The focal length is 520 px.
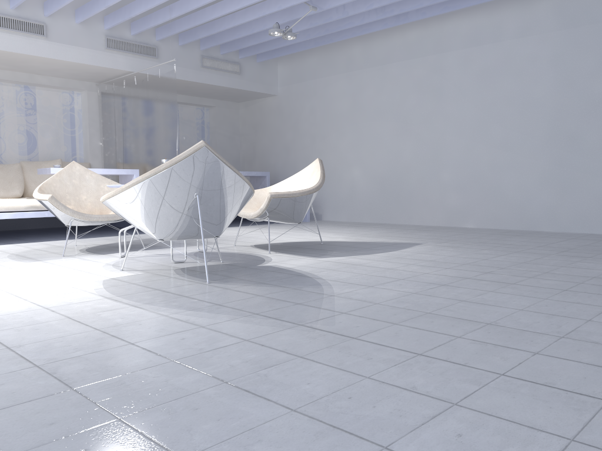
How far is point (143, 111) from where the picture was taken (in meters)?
6.52

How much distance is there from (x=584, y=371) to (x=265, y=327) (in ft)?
3.32

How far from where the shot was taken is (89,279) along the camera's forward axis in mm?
2936

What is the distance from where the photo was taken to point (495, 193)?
6.04m

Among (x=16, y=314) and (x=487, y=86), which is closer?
(x=16, y=314)

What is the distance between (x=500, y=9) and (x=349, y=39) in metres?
2.18

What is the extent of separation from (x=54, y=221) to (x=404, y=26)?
5296 millimetres

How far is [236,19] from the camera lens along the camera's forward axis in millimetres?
6241

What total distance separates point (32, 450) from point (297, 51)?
23.4 feet

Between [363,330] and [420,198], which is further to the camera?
[420,198]

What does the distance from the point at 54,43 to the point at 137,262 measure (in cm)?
374

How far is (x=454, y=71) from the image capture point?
6.31m

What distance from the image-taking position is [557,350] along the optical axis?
1.59 meters

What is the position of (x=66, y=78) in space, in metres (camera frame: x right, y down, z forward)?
(-3.17, -1.98, 7.03)

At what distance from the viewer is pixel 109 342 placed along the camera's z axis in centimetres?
172

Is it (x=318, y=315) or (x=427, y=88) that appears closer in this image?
(x=318, y=315)

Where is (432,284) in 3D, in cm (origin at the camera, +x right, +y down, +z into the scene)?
(68, 30, 267)

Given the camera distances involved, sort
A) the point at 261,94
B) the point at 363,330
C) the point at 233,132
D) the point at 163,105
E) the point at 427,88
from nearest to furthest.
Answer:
the point at 363,330 < the point at 163,105 < the point at 427,88 < the point at 261,94 < the point at 233,132

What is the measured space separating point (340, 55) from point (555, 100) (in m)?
3.12

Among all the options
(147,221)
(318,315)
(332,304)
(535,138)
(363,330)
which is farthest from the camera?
(535,138)

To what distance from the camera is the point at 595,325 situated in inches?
73.3

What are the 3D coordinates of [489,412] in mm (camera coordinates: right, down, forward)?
(419, 416, 1159)

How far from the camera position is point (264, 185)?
26.7ft
